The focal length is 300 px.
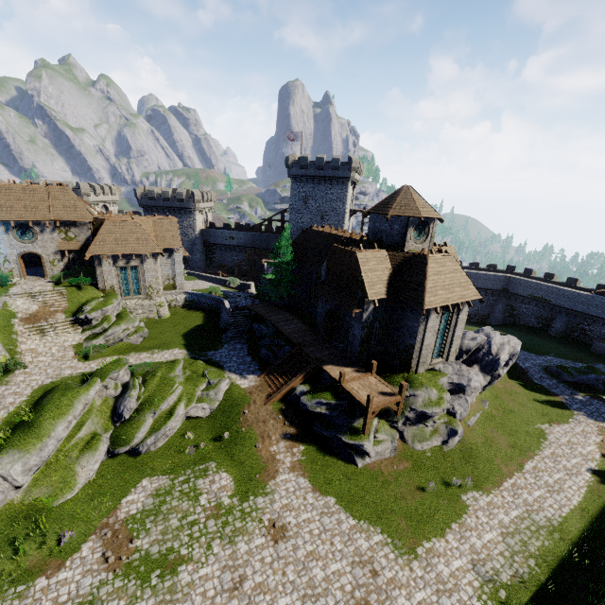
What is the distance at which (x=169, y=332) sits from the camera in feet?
107

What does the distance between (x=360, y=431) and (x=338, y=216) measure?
37527 millimetres

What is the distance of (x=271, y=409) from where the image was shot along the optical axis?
22.9m

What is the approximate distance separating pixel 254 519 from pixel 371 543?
6331 millimetres

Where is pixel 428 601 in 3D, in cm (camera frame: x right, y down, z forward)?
(569, 1348, 1363)

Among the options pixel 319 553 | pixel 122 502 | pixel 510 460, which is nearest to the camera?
pixel 319 553

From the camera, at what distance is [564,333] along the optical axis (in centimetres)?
4391

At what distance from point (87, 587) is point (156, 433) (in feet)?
25.5

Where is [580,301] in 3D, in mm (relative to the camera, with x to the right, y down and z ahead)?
(38423, -196, 41750)

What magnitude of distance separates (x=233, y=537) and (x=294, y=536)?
314 centimetres

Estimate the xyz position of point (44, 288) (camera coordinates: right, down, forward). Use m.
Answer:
(-25.48, -1.36, 29.92)

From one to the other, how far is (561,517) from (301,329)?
22341 millimetres

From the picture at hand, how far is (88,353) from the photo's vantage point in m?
26.1

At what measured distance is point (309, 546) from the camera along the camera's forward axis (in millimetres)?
15453

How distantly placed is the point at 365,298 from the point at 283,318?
1266cm

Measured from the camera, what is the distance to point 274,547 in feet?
50.3

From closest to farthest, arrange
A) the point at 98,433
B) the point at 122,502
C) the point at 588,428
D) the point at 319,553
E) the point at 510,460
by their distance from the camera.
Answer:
the point at 319,553 → the point at 122,502 → the point at 98,433 → the point at 510,460 → the point at 588,428

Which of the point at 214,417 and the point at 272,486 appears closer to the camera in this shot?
the point at 272,486

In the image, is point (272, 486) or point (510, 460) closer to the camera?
point (272, 486)

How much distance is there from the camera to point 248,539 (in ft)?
51.3

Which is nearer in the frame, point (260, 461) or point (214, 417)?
point (260, 461)

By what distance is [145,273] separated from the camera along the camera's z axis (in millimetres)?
33719

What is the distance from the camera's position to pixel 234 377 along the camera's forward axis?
1014 inches
